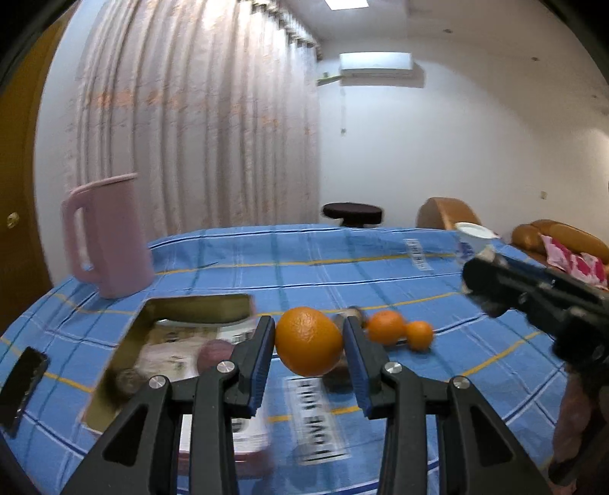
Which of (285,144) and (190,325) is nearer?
(190,325)

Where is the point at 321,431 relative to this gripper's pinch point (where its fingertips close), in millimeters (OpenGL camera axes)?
(13, -103, -24)

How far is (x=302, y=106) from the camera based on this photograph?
2005 mm

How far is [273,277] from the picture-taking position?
0.415 m

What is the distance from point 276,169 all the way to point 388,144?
1.319m

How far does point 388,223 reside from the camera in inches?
101.57

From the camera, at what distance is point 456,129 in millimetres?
1865

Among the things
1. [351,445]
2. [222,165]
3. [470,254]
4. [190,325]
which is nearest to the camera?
[351,445]

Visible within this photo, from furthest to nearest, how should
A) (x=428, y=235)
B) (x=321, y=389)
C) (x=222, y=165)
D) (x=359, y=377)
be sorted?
(x=222, y=165)
(x=428, y=235)
(x=321, y=389)
(x=359, y=377)

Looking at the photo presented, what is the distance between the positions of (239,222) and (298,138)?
1.208m

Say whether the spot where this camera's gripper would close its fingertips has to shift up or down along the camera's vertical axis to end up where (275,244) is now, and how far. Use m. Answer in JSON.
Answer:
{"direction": "up", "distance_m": 0.072}

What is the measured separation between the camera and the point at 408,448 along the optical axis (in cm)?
4.2

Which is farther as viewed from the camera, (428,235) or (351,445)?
(428,235)

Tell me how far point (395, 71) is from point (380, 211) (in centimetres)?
161.7

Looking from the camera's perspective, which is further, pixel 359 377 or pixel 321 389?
pixel 321 389

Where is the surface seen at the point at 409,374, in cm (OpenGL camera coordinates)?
(3.7, -4.0, -7.2)

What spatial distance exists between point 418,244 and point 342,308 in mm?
291

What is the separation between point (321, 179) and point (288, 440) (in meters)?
2.752

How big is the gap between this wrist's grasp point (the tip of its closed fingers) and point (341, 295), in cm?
23.9

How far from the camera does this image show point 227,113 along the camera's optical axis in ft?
3.910

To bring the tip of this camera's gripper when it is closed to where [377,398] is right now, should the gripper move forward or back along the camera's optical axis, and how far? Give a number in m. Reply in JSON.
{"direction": "back", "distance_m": 0.064}

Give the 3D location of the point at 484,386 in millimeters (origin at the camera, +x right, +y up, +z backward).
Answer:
(188, -131, -168)

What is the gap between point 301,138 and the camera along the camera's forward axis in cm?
212.5

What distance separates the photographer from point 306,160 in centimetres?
230.3

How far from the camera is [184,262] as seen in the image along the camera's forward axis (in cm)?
44.5

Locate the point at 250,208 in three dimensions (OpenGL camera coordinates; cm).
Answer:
(-39.8, 37.8, -159.1)

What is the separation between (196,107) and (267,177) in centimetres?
85.3
